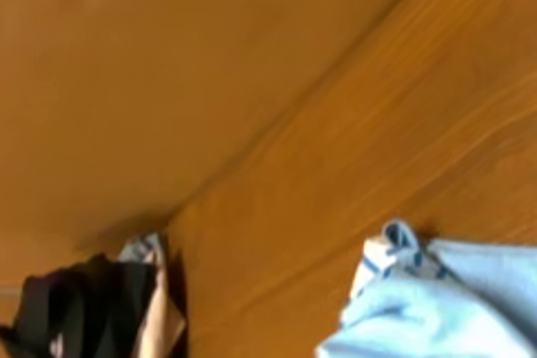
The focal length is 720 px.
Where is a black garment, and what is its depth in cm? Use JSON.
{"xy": [72, 336], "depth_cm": 78.4}
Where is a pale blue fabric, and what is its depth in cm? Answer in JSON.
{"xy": [511, 316], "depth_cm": 42.7}
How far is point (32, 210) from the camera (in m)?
0.837
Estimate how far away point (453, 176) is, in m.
0.502
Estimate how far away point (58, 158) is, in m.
0.730
